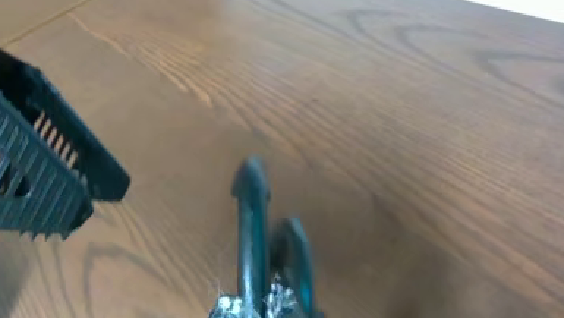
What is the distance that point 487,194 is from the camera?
1.424 ft

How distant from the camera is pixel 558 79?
0.523 meters

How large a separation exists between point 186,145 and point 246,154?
0.267ft

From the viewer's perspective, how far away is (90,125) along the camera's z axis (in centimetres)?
63.0

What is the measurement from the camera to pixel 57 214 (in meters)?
0.133

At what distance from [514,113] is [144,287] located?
404 millimetres

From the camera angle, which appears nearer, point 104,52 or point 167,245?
point 167,245

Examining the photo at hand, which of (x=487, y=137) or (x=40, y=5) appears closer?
(x=487, y=137)

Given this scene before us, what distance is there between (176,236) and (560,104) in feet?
1.331

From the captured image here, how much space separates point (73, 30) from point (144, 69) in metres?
0.259

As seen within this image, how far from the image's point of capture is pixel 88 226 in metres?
0.495

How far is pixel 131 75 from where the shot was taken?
0.702m

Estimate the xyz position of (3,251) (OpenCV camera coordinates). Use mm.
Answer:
(-303, 100, 492)

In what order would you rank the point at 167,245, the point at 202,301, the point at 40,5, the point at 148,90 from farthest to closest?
the point at 40,5 → the point at 148,90 → the point at 167,245 → the point at 202,301

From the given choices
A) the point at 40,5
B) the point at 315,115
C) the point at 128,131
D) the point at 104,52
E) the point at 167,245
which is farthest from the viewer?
the point at 40,5

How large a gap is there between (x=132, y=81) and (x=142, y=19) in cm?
19.6

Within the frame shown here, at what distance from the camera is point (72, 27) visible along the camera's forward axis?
2.861 ft

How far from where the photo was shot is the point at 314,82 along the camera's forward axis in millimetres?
601

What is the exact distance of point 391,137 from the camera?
0.508m

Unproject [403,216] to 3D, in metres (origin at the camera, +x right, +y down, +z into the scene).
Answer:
(0.108, 0.051, 0.433)

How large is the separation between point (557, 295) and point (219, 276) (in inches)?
10.48

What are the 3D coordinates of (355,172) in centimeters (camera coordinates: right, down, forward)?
(7.2, 1.3, 48.1)

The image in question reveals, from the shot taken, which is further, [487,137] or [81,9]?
[81,9]
